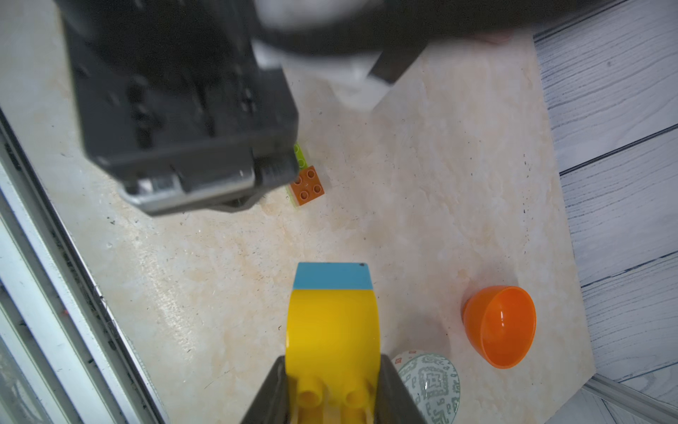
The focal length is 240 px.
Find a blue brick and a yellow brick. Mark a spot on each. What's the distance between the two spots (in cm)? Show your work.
Blue brick: at (333, 276), depth ≈ 9.4 cm
Yellow brick: at (332, 323), depth ≈ 7.9 cm
Gap in the image plane ≈ 1.1 cm
Depth gap = 9.4 - 7.9 = 1.5 cm
Total distance = √(gap in the image plane² + depth gap²) = √(1.1² + 1.5²) = 1.9 cm
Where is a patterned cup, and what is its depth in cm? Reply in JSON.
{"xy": [429, 385], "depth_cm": 30.6}
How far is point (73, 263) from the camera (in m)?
0.224
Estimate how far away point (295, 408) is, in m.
0.077
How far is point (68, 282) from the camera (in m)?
0.221
